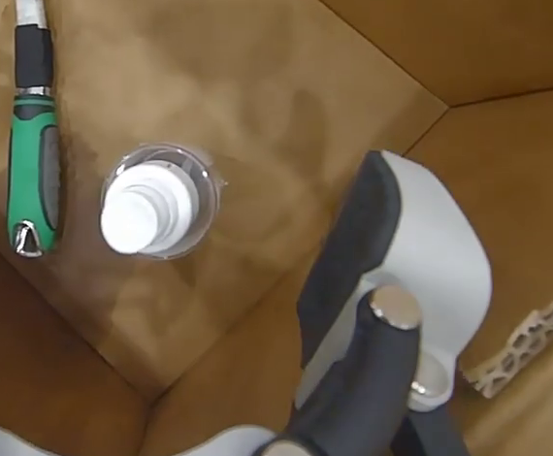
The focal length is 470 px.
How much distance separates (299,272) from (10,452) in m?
0.192

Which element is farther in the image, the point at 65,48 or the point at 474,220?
the point at 65,48

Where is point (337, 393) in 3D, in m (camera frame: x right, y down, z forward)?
(0.008, 0.024, 0.078)

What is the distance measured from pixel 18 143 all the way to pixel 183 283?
0.114 metres

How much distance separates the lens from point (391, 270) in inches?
3.49

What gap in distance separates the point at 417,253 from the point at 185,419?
166mm

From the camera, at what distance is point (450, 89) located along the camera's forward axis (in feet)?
0.752

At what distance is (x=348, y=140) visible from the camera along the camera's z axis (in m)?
0.249

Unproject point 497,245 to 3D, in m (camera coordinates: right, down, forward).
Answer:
(0.055, 0.005, 0.142)

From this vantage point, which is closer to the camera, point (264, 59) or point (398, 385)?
point (398, 385)

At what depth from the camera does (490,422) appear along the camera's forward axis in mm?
111

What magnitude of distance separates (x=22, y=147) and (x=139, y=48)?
0.081 metres

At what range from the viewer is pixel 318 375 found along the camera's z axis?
0.288 feet

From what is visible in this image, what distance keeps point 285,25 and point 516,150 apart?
0.121m

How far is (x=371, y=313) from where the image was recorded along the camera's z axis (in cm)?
8.4

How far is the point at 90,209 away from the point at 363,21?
0.168 metres

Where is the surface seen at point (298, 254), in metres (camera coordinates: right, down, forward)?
(0.009, 0.016, 0.258)

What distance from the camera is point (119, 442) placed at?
0.738 feet

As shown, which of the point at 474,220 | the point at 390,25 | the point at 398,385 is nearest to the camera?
the point at 398,385

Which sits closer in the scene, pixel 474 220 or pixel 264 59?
pixel 474 220

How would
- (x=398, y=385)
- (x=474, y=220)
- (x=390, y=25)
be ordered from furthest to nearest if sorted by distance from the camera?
1. (x=390, y=25)
2. (x=474, y=220)
3. (x=398, y=385)

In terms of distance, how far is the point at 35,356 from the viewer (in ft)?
0.711

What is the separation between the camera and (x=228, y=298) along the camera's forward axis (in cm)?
25.9
